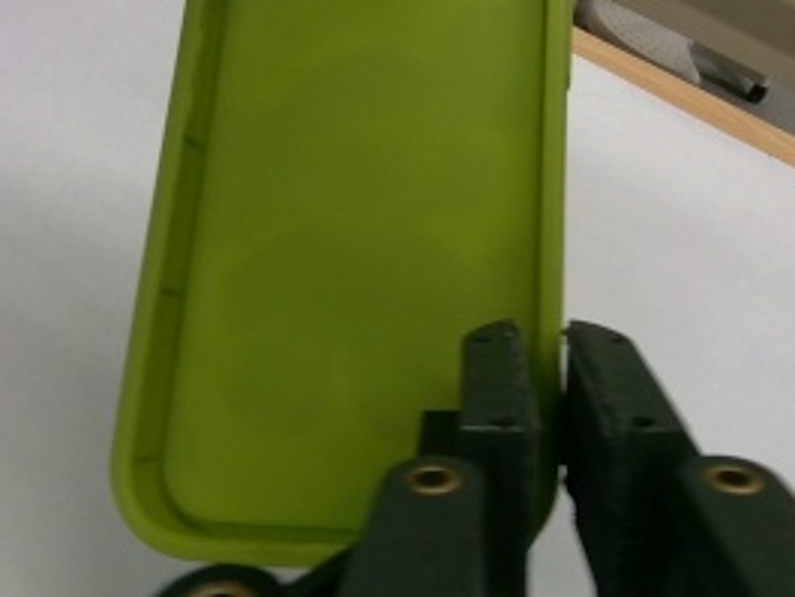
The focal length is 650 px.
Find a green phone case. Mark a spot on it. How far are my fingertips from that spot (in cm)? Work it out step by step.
Where the fingertips would meet: pixel (536, 373), depth ~ 11.2 cm
Green phone case: pixel (355, 238), depth ~ 11.0 cm
Forward = object depth - fingertip depth = 11.0 - 11.2 = -0.2 cm
Right of the fingertips ~ -3.1 cm
Down from the fingertips ~ -2.3 cm
Total distance = sqrt(forward**2 + right**2 + down**2) = sqrt((-0.2)**2 + (-3.1)**2 + (-2.3)**2) = 3.9 cm
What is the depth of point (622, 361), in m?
0.086
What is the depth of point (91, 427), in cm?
17.1
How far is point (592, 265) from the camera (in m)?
0.271
